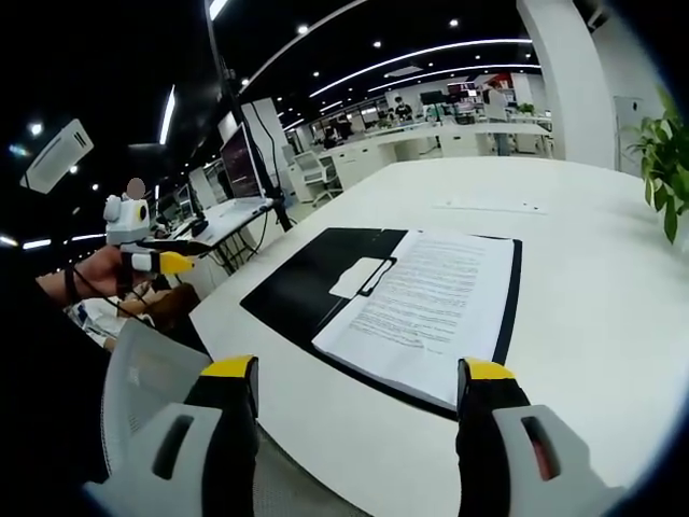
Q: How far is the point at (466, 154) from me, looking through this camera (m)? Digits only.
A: 1.928
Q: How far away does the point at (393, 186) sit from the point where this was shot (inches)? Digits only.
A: 30.8
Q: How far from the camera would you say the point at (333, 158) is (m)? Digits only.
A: 2.868
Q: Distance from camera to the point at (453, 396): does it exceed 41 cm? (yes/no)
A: no
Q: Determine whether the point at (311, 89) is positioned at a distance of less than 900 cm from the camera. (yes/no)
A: yes
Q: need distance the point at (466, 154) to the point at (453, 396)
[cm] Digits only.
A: 240.1
